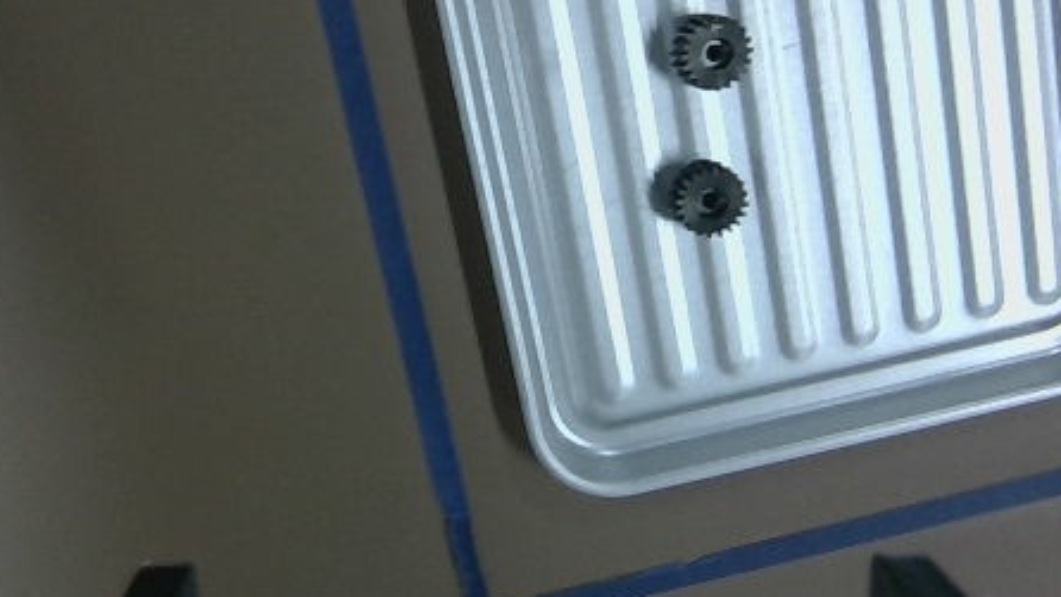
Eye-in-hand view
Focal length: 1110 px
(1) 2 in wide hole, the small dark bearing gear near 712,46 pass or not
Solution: Yes
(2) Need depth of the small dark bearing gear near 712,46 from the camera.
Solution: 12.8 in
